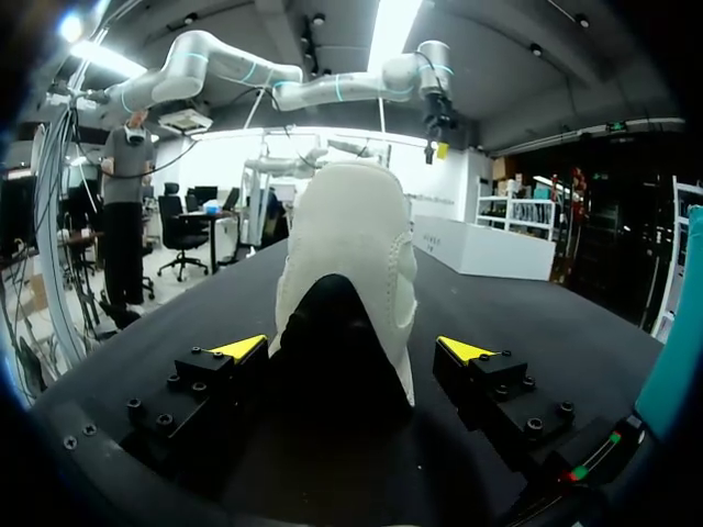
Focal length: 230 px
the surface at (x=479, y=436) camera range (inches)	3.3
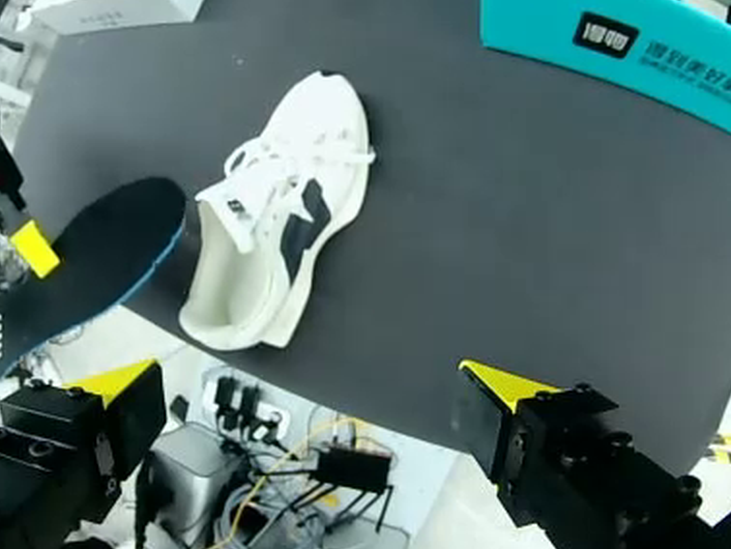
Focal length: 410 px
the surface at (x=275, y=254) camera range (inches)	13.0
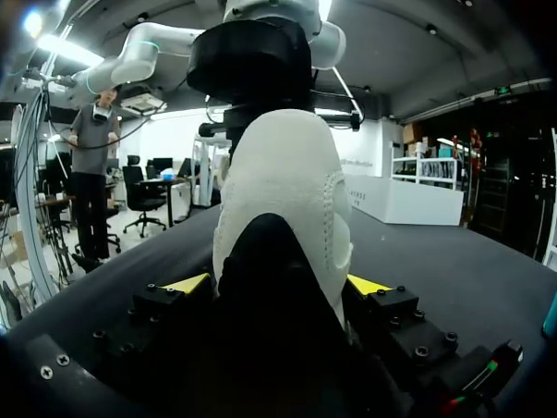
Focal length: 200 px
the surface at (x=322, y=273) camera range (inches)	3.3
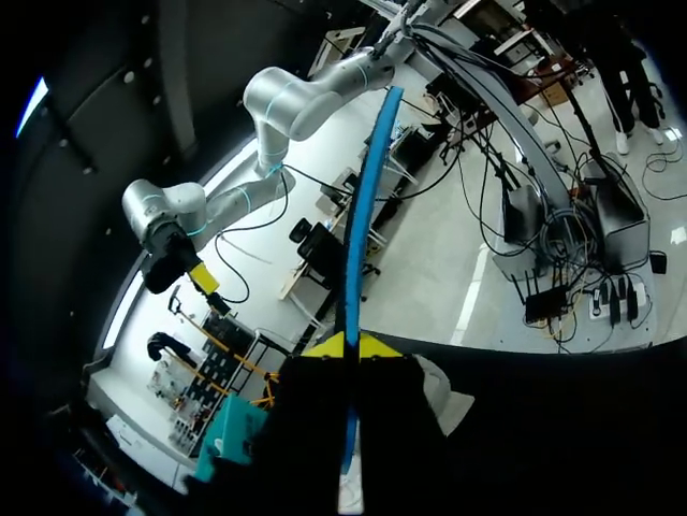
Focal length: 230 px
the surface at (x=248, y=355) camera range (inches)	93.9
